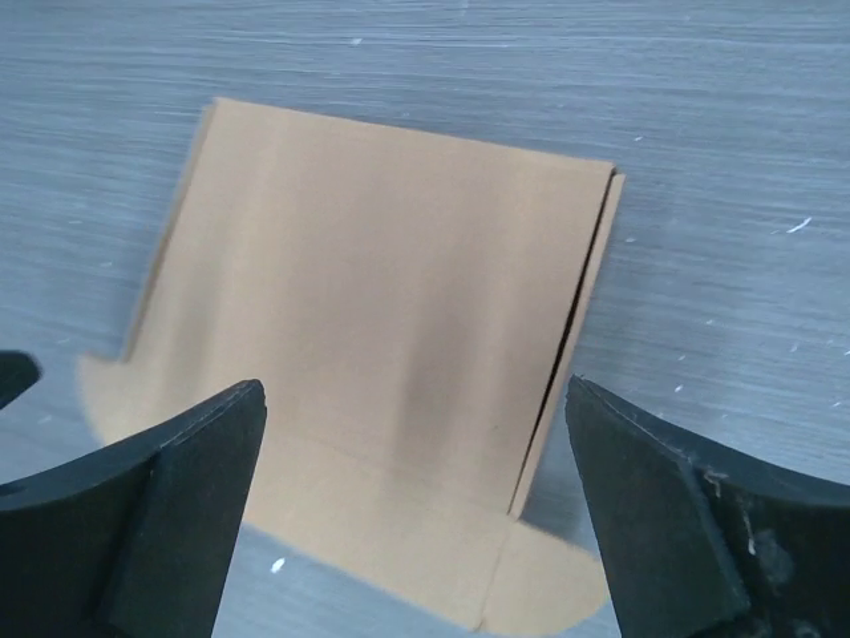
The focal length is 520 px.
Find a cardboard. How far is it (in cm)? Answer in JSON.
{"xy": [396, 275], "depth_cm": 28.4}
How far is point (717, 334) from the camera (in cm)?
29.1
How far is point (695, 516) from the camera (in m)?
0.079
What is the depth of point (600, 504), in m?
0.120
